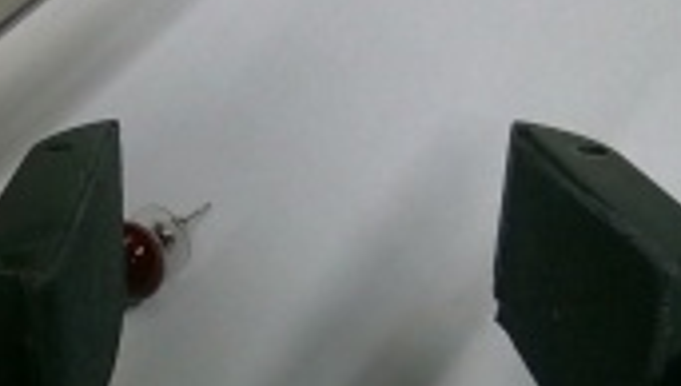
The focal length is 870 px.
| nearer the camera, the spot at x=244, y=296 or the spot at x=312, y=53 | the spot at x=244, y=296 |
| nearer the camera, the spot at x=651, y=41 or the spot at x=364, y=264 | the spot at x=364, y=264 |
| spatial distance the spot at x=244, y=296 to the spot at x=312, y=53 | 4.5 centimetres |
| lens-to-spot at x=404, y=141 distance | 14.3 centimetres |
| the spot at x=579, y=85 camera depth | 15.2 centimetres |
